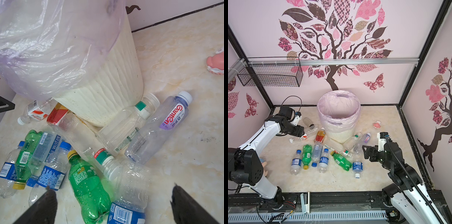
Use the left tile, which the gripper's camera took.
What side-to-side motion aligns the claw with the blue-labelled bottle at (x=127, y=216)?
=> 20 millimetres to the right
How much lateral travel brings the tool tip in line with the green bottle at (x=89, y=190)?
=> 54 millimetres to the left
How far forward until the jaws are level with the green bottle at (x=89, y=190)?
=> 126 millimetres
